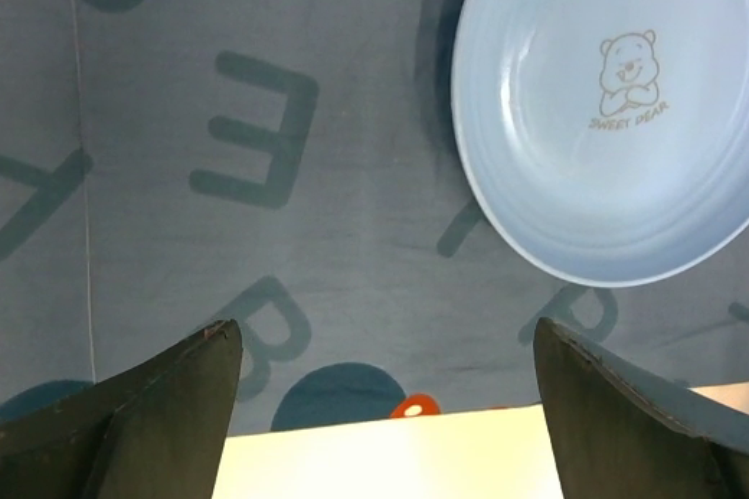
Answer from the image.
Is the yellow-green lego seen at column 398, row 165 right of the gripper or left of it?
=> Not in the image
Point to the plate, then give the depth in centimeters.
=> column 641, row 87, 27.1 centimetres
